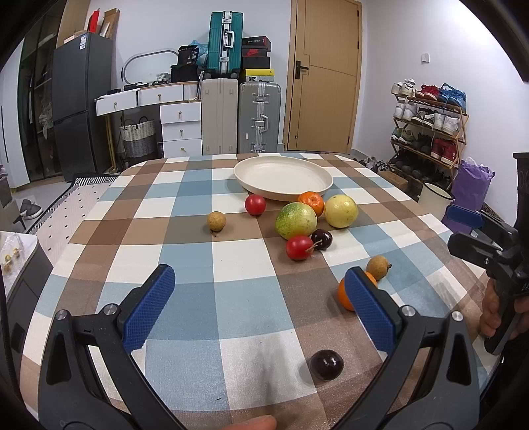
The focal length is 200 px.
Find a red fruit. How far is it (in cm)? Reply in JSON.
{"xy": [255, 205], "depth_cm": 29.1}
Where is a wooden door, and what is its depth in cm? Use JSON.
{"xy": [326, 76], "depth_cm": 187.0}
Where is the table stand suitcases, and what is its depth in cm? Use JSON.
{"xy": [260, 116], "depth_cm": 153.9}
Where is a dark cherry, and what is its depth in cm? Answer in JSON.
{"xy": [326, 365], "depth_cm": 10.5}
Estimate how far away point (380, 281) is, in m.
0.196
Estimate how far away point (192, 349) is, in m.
0.130
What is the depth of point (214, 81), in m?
1.346
